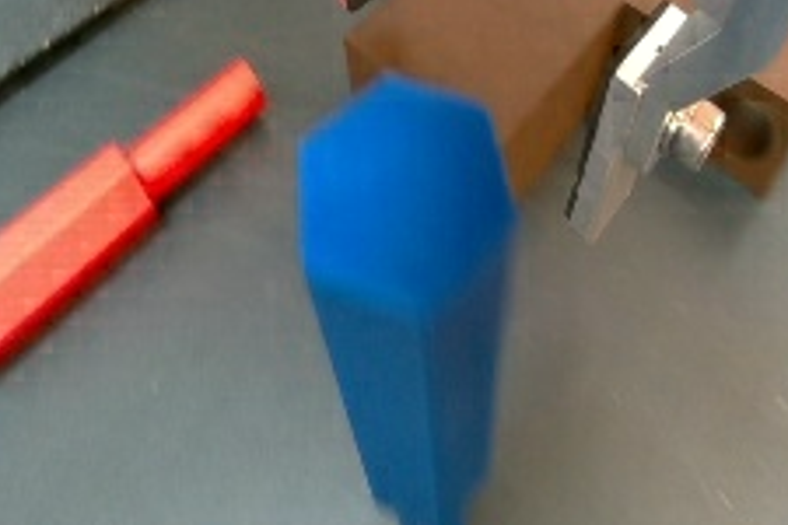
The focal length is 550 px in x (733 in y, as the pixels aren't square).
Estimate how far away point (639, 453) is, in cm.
14.0
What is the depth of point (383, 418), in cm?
6.5
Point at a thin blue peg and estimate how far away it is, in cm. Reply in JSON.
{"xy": [415, 302], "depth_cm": 4.8}
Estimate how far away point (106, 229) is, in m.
0.16
